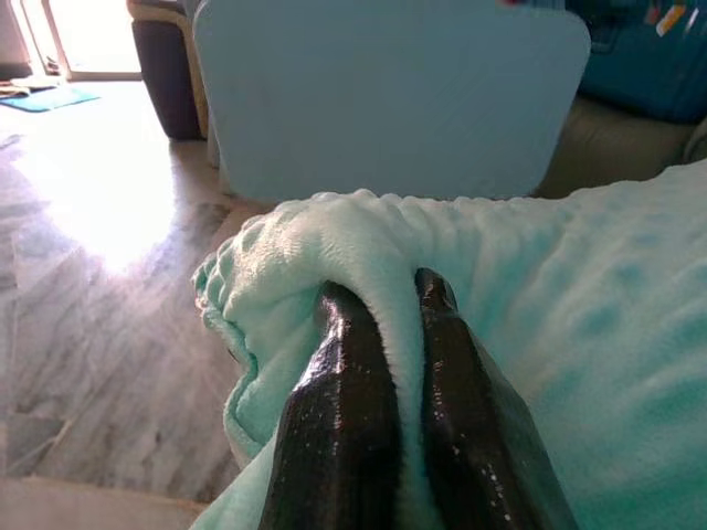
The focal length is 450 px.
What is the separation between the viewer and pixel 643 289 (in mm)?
109

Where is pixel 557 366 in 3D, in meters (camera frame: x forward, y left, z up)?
(0.098, -0.044, -0.021)

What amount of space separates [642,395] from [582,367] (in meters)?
0.013

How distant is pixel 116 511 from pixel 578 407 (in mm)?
773

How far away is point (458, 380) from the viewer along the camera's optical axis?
0.061 meters

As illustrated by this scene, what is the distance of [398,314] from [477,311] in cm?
5.4

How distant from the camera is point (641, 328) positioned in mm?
98

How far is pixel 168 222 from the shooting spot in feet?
4.292

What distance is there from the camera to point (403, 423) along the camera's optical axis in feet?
0.203

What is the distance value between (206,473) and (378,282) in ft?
2.492

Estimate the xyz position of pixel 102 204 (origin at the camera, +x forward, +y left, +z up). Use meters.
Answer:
(1.370, 0.782, 0.199)

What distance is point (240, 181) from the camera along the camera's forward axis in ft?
1.429

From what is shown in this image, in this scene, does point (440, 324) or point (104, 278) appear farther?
point (104, 278)

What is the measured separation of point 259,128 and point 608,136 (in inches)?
30.38

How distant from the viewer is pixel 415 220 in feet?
0.444

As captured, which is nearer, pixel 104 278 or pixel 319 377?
pixel 319 377

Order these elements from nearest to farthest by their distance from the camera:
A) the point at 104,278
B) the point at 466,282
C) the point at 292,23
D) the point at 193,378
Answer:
the point at 466,282
the point at 292,23
the point at 193,378
the point at 104,278

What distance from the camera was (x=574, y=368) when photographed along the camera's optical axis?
0.096 m

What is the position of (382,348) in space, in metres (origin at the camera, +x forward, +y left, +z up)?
(0.067, -0.004, -0.012)

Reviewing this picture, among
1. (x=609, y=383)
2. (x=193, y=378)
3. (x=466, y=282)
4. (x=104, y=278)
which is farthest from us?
(x=104, y=278)

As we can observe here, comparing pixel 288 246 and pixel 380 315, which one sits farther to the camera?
pixel 288 246

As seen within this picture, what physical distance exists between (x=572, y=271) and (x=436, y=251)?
0.129ft

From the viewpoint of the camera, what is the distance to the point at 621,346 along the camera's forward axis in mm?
96
